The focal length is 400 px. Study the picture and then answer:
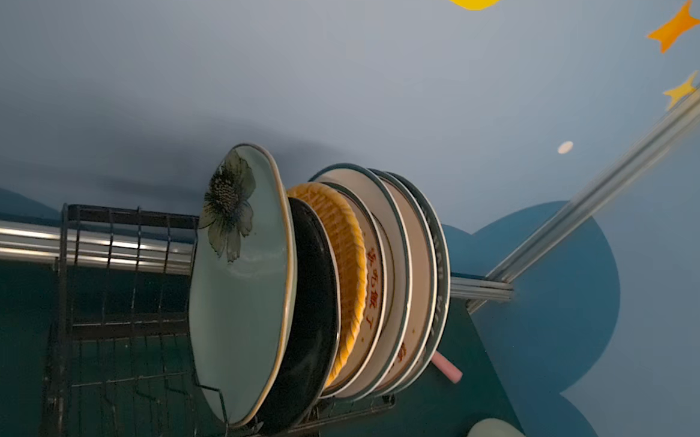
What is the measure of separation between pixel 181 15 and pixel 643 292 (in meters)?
0.822

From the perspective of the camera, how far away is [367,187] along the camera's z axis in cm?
34.5

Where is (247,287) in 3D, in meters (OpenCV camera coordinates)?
(-0.076, 0.050, 0.301)

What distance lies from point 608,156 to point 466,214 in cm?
28.2

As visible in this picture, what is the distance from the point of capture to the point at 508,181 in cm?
72.3

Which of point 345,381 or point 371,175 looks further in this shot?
point 371,175

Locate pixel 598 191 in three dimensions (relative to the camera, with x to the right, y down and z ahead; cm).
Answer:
(49.5, -4.7, 79.5)

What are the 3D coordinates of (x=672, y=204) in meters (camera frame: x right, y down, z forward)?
(0.573, -0.022, 0.707)

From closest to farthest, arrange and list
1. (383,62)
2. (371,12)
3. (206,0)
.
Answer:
(206,0) → (371,12) → (383,62)

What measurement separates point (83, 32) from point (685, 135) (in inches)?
35.16

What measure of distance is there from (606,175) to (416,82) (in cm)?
50.2

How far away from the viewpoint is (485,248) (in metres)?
0.870

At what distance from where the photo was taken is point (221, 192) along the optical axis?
1.165ft

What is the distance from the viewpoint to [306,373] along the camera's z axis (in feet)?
0.858

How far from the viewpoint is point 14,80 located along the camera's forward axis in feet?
1.265

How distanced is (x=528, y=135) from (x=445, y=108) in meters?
0.179

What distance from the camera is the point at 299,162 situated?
0.551 metres

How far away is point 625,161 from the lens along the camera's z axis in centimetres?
76.2

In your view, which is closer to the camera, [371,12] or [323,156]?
[371,12]

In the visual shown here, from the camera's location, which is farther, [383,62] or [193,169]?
[193,169]

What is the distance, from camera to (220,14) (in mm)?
393

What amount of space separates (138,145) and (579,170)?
737mm

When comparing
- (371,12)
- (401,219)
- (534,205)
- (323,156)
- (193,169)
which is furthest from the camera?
(534,205)
